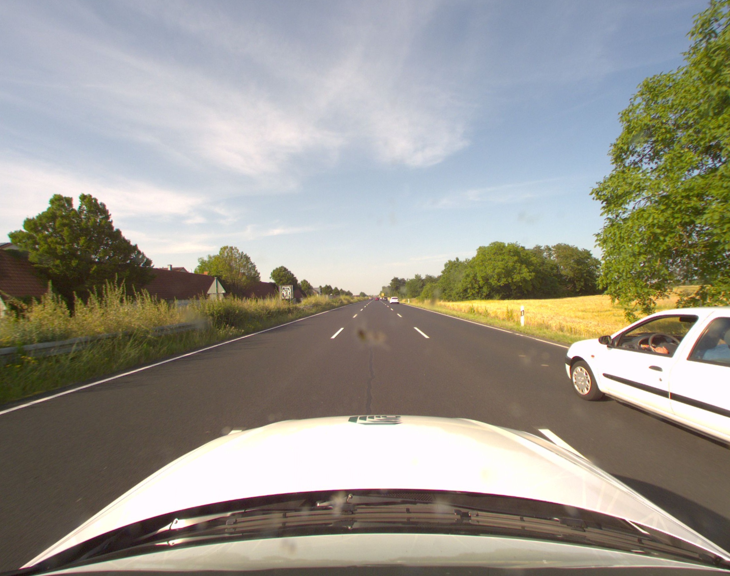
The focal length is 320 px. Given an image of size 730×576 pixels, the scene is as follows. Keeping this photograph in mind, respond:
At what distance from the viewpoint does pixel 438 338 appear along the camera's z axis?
1118 cm

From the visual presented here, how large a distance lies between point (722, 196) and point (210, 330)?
15.1 m

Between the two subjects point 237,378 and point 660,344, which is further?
point 237,378

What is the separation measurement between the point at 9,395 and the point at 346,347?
6.64 metres

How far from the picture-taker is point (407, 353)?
835cm

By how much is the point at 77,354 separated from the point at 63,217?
28.0 m

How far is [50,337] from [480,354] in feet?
31.4

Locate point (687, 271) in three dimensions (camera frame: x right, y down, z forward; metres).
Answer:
(10.05, -0.51, 9.77)

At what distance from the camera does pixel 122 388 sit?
5537mm

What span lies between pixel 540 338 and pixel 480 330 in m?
2.76

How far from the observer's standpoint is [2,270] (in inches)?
952

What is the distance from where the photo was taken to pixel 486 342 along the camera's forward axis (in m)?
10.1

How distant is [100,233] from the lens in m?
28.1

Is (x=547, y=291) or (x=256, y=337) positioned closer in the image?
(x=256, y=337)

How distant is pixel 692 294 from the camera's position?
9165 millimetres

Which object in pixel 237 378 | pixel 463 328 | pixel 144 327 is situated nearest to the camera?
pixel 237 378

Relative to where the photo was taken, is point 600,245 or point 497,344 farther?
point 497,344

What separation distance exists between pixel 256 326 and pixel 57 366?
9.01m

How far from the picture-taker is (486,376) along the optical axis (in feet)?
19.4

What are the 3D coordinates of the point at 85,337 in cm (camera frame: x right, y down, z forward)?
(-643, 113, 748)

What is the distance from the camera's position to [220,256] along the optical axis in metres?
58.3

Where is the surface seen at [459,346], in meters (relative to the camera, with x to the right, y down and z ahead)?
(2.81, 1.71, 9.37)

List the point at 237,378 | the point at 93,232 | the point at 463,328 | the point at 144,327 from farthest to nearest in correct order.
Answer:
the point at 93,232 → the point at 463,328 → the point at 144,327 → the point at 237,378
